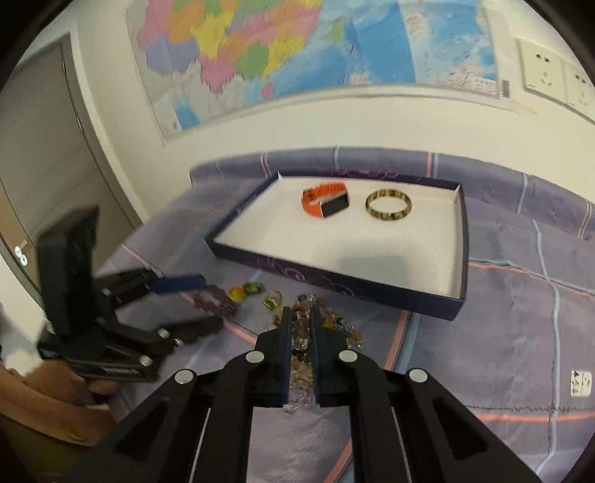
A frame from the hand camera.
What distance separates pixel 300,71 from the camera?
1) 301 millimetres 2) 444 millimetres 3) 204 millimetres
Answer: 1) 301 millimetres
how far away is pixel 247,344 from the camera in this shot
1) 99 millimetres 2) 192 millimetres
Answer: 2) 192 millimetres
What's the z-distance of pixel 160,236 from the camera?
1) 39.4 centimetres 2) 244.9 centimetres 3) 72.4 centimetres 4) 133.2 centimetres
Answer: 1) 39.4 centimetres
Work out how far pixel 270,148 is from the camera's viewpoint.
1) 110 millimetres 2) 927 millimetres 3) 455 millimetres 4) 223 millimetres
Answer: 3) 455 millimetres
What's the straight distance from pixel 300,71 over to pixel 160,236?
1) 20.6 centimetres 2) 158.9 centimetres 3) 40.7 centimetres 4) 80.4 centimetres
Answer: 3) 40.7 centimetres
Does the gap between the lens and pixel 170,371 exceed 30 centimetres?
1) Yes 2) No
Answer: 2) No
